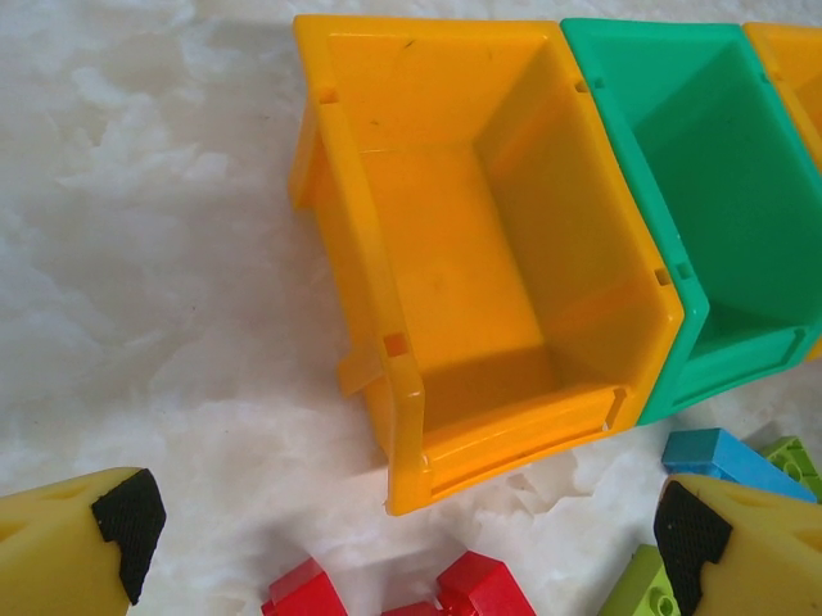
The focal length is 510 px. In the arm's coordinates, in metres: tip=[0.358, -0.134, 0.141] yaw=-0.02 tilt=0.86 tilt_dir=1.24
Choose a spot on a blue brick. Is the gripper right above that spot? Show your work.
Blue brick: at (709, 452)
Spot straight below the gripper: (302, 495)
Gap right in the picture ≈ 0.189 m
Gap up in the picture ≈ 0.021 m
Picture right, in the arm's axes = (cos(yaw), sin(yaw)) = (cos(-0.02), sin(-0.02)) = (1.000, -0.020)
Picture up, in the arm's axes = (-sin(yaw), cos(yaw)) = (0.020, 1.000)
Move = gap right · picture right + gap up · picture up = 0.189 · (1.000, -0.020) + 0.021 · (0.020, 1.000) = (0.189, 0.017) m
New position = tip + move = (0.358, -0.134) + (0.189, 0.017) = (0.547, -0.117) m
Distance to move = √(0.189² + 0.017²) = 0.190 m
Lined up (within 0.02 m)? 0.190 ≥ 0.02, so no
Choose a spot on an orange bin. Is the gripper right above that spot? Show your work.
Orange bin: at (511, 307)
Spot straight below the gripper: (302, 495)
Gap right in the picture ≈ 0.099 m
Gap up in the picture ≈ 0.092 m
Picture right, in the arm's axes = (cos(yaw), sin(yaw)) = (cos(-0.02), sin(-0.02)) = (1.000, -0.020)
Picture up, in the arm's axes = (-sin(yaw), cos(yaw)) = (0.020, 1.000)
Move = gap right · picture right + gap up · picture up = 0.099 · (1.000, -0.020) + 0.092 · (0.020, 1.000) = (0.101, 0.090) m
New position = tip + move = (0.358, -0.134) + (0.101, 0.090) = (0.459, -0.044) m
Distance to move = √(0.101² + 0.090²) = 0.135 m
Lined up (within 0.02 m)? 0.135 ≥ 0.02, so no
